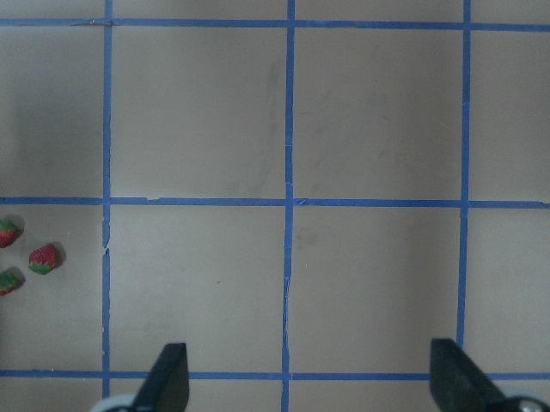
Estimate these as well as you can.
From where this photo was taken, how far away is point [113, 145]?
Approximately 529 mm.
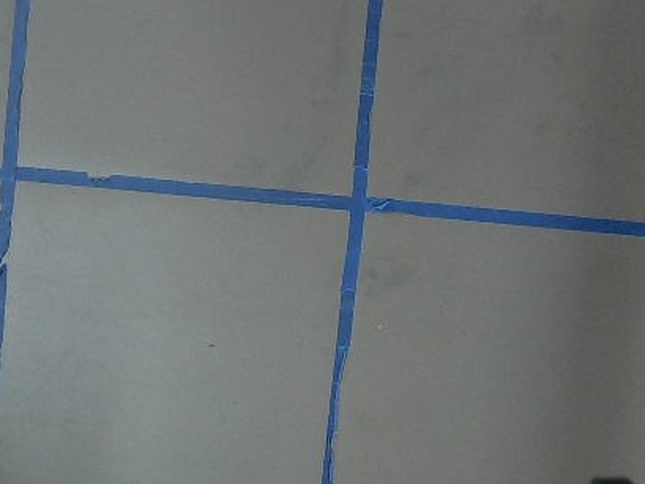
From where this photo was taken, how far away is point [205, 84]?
Approximately 504 mm.
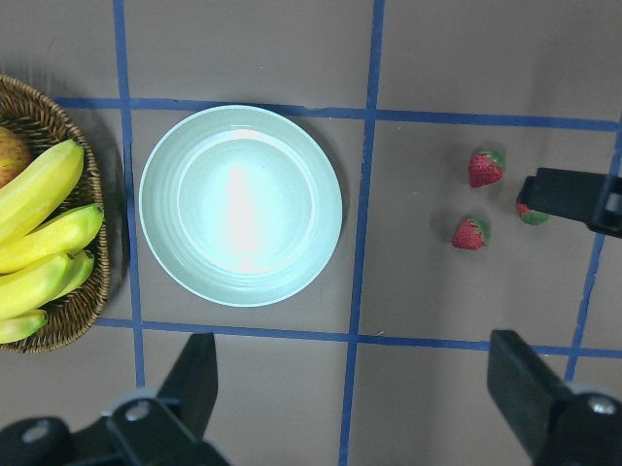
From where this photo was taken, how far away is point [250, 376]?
Approximately 512 mm.
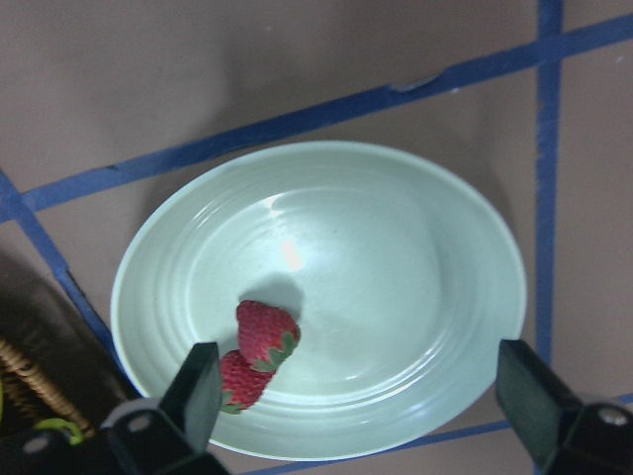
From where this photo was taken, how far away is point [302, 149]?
Approximately 194 mm.
